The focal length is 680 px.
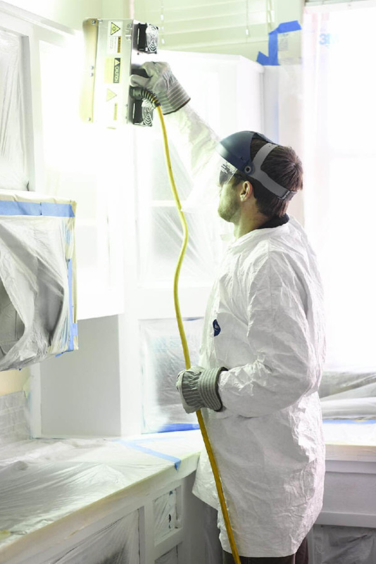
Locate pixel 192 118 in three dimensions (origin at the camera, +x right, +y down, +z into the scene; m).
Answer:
(0.01, -0.52, 2.14)

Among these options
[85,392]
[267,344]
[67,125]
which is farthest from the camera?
[85,392]

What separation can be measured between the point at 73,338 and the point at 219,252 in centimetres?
81

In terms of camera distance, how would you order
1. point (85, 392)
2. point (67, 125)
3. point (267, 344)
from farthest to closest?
1. point (85, 392)
2. point (67, 125)
3. point (267, 344)

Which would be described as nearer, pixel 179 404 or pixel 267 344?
pixel 267 344

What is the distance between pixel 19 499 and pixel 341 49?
6.82 ft

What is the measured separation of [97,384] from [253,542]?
0.82 meters

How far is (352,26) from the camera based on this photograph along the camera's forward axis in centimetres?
272

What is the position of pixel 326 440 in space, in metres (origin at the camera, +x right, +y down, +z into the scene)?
(0.47, 0.54, 2.29)

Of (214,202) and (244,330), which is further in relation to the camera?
(214,202)

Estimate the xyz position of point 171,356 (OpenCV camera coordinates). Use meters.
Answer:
(-0.06, 0.27, 2.44)

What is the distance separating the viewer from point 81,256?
82.0 inches

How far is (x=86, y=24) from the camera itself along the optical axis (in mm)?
1971

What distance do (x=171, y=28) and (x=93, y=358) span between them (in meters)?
1.40

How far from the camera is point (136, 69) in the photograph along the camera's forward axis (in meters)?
2.03

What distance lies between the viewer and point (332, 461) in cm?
226

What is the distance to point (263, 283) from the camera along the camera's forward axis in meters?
1.71

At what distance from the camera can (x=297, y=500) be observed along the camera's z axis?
179 cm

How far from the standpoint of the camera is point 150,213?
238 cm

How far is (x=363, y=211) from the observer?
8.96ft

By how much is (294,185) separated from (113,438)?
1062 mm

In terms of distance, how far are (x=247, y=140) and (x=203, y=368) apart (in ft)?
2.13

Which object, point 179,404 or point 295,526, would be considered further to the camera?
point 179,404
